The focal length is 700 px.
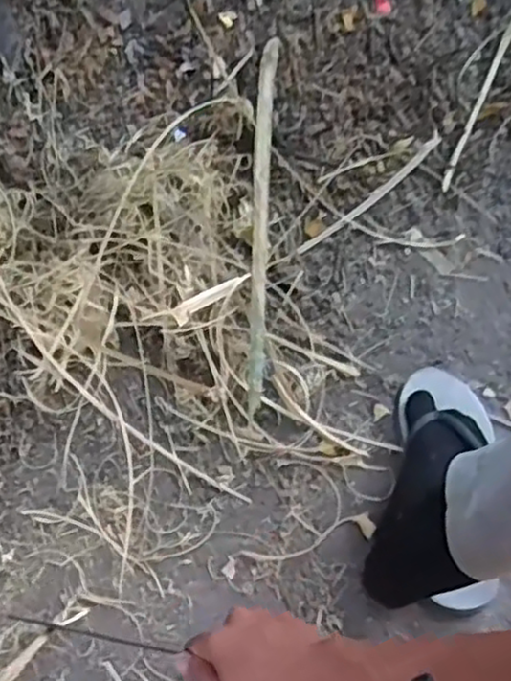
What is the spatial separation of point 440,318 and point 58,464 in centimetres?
47.4

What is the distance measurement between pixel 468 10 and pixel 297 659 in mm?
856

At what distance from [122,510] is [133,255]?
27.4 centimetres

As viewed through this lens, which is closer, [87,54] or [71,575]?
[71,575]

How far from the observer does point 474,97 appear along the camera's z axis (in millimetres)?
936

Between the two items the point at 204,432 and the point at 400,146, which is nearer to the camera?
the point at 204,432

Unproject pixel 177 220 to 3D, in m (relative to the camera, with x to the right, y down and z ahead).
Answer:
(-0.084, -0.126, 0.757)

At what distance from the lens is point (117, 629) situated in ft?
2.24

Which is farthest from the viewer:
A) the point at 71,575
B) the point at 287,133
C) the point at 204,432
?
the point at 287,133

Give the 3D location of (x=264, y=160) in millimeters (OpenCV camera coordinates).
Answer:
(9, -204, 831)

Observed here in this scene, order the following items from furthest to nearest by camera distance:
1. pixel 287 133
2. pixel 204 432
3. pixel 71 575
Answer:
pixel 287 133 → pixel 204 432 → pixel 71 575

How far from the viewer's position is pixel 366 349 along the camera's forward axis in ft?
2.72

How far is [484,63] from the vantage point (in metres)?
0.96

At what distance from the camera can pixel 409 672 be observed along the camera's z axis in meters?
0.43

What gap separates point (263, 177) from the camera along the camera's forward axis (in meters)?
0.82

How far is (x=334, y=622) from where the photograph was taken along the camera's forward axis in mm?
702

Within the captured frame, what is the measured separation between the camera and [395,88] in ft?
3.00

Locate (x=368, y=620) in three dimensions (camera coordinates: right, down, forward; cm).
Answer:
(11.8, 29.1, 70.9)

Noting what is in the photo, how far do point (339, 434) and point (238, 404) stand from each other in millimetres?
114

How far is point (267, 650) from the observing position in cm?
49.3

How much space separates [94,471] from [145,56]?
0.49 m

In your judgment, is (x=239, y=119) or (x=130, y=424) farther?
(x=239, y=119)

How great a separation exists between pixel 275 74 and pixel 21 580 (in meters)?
0.65
